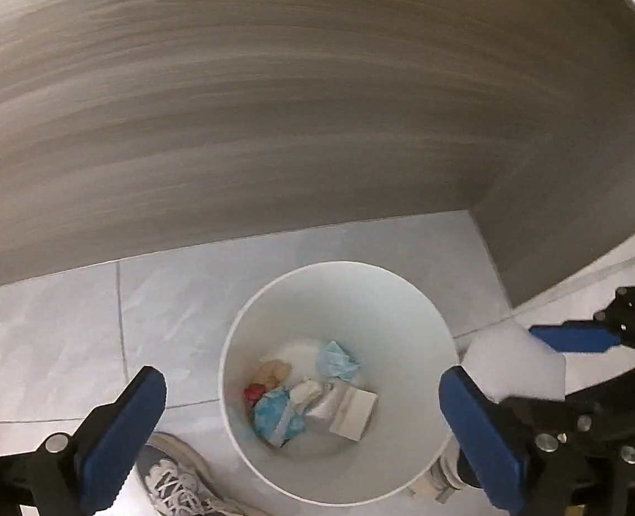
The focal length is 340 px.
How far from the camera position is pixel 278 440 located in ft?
1.41

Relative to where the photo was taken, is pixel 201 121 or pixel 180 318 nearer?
pixel 201 121

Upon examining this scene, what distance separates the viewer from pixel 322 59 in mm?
319

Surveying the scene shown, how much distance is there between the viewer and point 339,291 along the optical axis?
1.269 ft

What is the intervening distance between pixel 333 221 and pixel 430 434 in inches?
17.49

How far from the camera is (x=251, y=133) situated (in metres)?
0.40

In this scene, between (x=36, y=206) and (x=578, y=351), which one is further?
(x=36, y=206)

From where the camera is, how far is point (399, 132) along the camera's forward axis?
18.10 inches

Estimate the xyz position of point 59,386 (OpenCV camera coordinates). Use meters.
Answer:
(-0.454, 0.219, 0.444)

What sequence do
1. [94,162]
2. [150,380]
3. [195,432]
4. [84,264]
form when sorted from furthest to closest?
[84,264], [195,432], [94,162], [150,380]

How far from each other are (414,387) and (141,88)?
1.504 feet

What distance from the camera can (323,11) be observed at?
263 millimetres

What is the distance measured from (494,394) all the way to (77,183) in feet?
1.60

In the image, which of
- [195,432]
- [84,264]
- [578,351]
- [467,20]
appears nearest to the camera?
[578,351]

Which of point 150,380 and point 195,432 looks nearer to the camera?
point 150,380

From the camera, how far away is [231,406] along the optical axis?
292 millimetres

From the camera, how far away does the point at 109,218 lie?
1.488 ft

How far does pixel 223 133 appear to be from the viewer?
383 millimetres

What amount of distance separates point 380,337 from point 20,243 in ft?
1.95

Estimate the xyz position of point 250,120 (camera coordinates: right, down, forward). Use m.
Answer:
(-0.078, -0.163, 0.376)

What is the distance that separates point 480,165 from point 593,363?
23.54 inches

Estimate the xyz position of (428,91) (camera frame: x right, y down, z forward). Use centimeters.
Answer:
(14.5, -21.7, 39.2)

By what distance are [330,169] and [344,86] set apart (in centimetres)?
16.2
